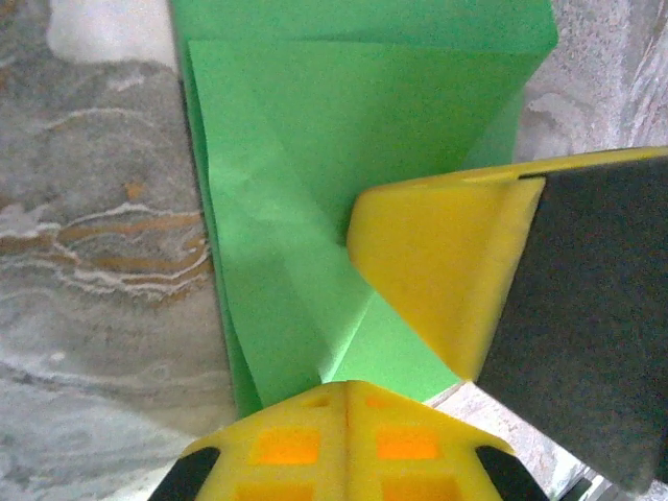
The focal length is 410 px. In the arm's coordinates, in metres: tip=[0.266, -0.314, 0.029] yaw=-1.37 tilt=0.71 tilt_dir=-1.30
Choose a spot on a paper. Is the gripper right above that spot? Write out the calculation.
Paper: at (314, 157)
Where the gripper would land: (316, 381)
Gap right in the picture ≈ 0.002 m
Gap up in the picture ≈ 0.054 m
Picture right, in the arm's axes = (cos(yaw), sin(yaw)) = (cos(-1.37), sin(-1.37)) = (0.199, -0.980)
Picture up, in the arm's axes = (-sin(yaw), cos(yaw)) = (0.980, 0.199)
Move = gap right × picture right + gap up × picture up = 0.002 × (0.199, -0.980) + 0.054 × (0.980, 0.199) = (0.053, 0.009) m
New position = tip + move = (0.266, -0.314) + (0.053, 0.009) = (0.319, -0.305) m
Length of the move = √(0.053² + 0.009²) = 0.054 m
Lined up (within 0.02 m)? 0.054 ≥ 0.02, so no
